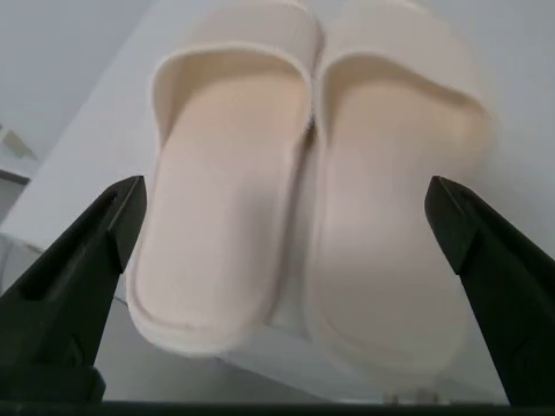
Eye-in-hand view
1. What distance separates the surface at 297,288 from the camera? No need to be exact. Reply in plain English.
The depth of the surface at 297,288 is 0.19 m.
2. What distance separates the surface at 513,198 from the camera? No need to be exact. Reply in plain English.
The depth of the surface at 513,198 is 0.21 m.
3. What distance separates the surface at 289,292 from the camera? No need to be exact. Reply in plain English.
The depth of the surface at 289,292 is 0.19 m.
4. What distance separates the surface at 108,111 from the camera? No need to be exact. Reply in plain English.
The depth of the surface at 108,111 is 0.25 m.
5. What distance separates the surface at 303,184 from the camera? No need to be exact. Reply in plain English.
The depth of the surface at 303,184 is 0.21 m.
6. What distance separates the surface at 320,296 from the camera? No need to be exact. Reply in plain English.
The depth of the surface at 320,296 is 0.18 m.
